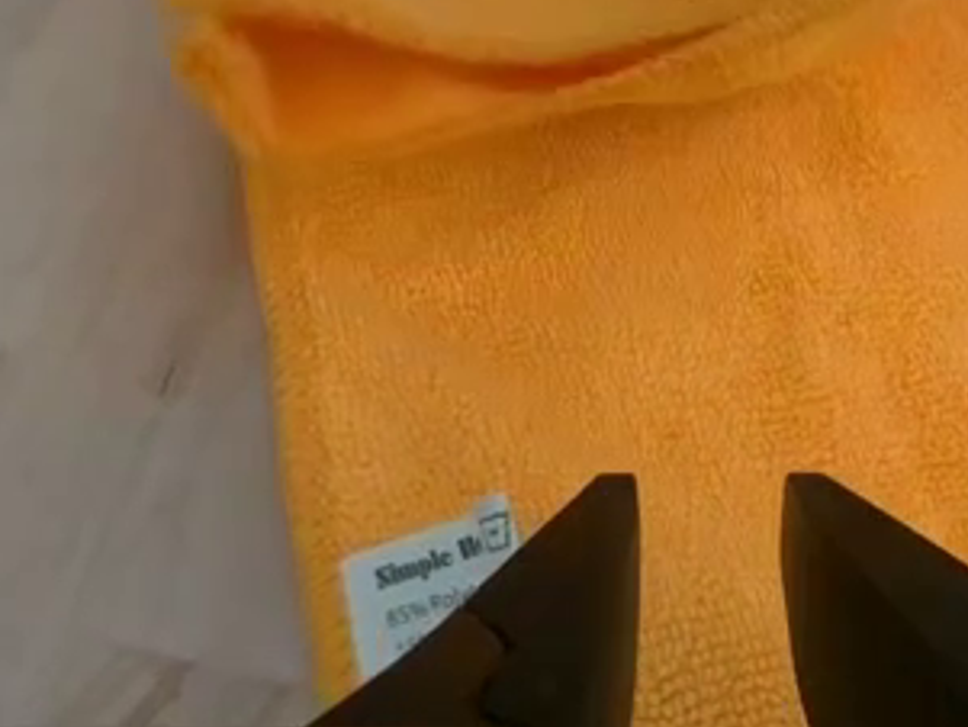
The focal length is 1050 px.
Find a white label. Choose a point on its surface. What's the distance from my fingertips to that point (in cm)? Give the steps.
Where the fingertips would meet: at (728, 511), depth ≈ 10.9 cm
White label: at (422, 590), depth ≈ 14.0 cm
Ahead = object depth - fingertip depth = 14.0 - 10.9 = 3.1 cm
Right of the fingertips ≈ -3.8 cm
Down from the fingertips ≈ 1.6 cm
Straight-line distance = sqrt(ahead^2 + right^2 + down^2) = sqrt(3.1^2 + (-3.8)^2 + 1.6^2) = 5.2 cm
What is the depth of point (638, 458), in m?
0.156
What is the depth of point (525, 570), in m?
0.081
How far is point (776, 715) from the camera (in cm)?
13.8
